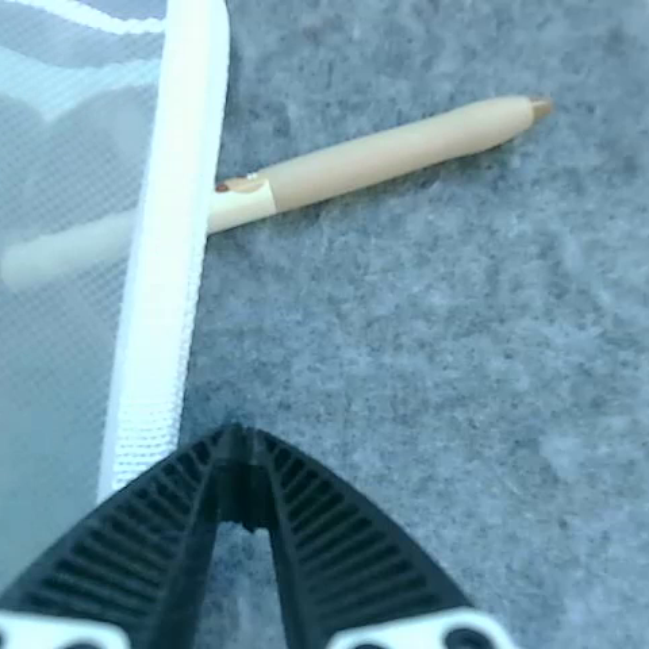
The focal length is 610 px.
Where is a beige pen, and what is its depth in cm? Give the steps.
Pixel: (379, 154)
Endpoints: (369, 135), (383, 182)
Apparent span = sqrt((383 - 369)^2 + (182 - 135)^2) = 49 px
Actual span: about 1.1 cm
Distance from the camera = focal length * actual span / apparent span = 610 * 1.1 / 49 = 13.7 cm
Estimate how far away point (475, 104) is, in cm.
14.1
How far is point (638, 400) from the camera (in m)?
0.135
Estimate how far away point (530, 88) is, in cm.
14.9
